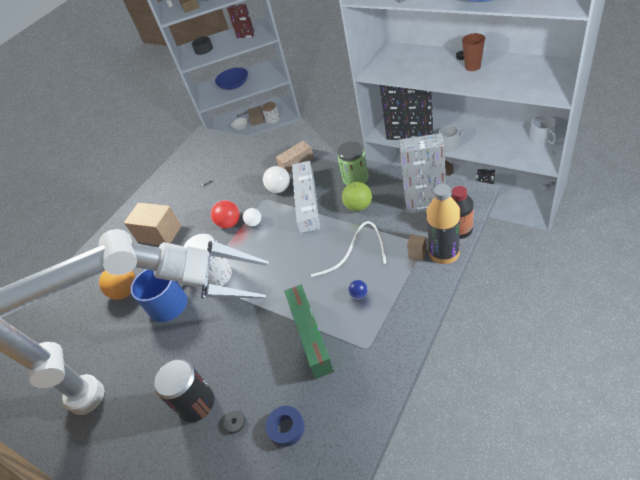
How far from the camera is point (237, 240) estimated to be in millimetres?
1234

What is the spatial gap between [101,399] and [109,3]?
15.993 feet

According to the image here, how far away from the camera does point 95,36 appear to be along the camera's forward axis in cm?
442.8

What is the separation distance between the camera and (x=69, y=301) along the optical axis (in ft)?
3.984

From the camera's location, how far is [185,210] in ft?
4.415

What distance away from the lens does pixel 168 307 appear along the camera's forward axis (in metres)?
1.091

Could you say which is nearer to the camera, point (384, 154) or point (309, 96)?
point (384, 154)

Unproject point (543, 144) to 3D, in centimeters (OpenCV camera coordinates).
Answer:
(88.1, -37.6, 203.8)

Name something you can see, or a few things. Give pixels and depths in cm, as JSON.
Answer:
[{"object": "ball", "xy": [276, 179], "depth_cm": 126.9}, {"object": "box", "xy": [305, 197], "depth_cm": 122.8}]

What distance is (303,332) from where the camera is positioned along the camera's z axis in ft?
3.176

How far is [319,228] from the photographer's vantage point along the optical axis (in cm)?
120.4

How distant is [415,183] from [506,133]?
1.195m

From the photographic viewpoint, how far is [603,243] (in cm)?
206.2

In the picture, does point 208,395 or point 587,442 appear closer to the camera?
point 208,395

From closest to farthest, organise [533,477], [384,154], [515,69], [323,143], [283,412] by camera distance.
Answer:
[283,412]
[533,477]
[515,69]
[384,154]
[323,143]

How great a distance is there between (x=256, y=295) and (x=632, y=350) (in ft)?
4.712

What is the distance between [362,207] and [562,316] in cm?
111.5

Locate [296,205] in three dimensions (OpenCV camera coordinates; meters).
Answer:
(-0.055, -0.081, 1.216)
